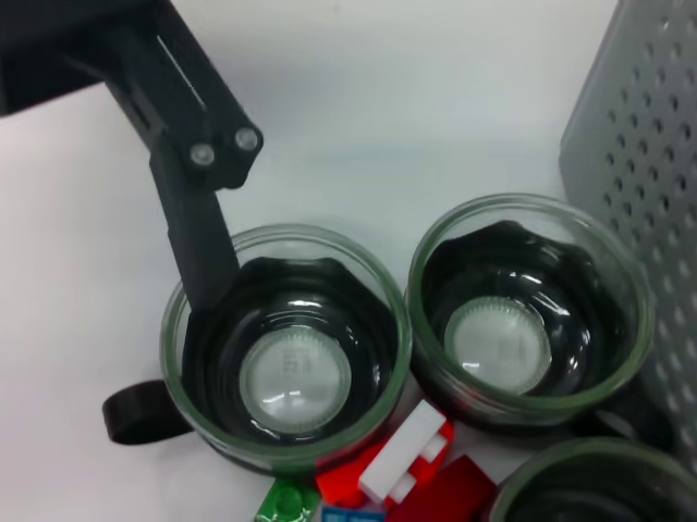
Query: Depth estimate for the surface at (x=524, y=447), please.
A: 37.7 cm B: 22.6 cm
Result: B
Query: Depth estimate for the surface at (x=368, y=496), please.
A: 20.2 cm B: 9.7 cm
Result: A
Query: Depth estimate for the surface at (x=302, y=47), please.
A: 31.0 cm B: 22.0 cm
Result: A
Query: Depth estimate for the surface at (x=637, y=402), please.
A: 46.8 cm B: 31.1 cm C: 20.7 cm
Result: C
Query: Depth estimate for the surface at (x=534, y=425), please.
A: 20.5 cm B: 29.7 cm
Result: A
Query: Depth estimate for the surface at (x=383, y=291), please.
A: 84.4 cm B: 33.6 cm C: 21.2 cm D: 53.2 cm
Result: C
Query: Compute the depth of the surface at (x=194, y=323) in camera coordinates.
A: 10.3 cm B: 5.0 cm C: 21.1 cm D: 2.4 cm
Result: C
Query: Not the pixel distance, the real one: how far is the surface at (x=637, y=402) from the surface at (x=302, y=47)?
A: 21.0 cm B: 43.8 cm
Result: A
